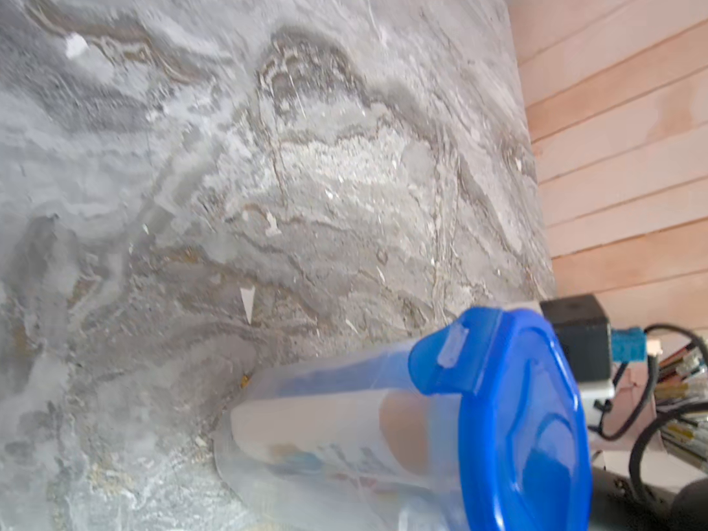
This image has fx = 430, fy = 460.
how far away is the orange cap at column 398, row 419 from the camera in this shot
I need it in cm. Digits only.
13.7

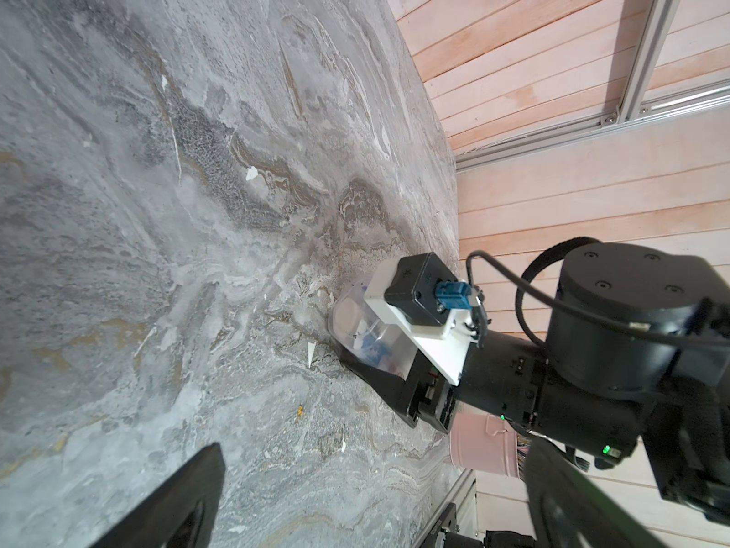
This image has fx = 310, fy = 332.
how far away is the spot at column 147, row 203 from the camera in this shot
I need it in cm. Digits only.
15.4

